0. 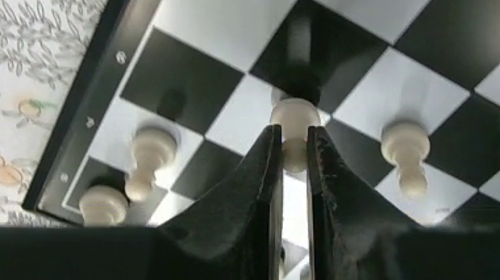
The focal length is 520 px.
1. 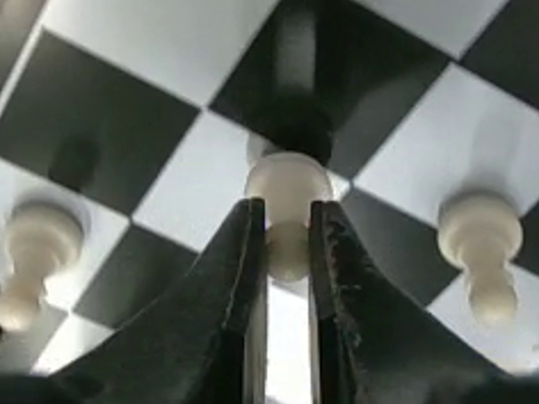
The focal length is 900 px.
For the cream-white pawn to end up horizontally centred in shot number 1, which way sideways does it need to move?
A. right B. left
B. left
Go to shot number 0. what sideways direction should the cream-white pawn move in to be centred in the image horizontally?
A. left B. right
A. left
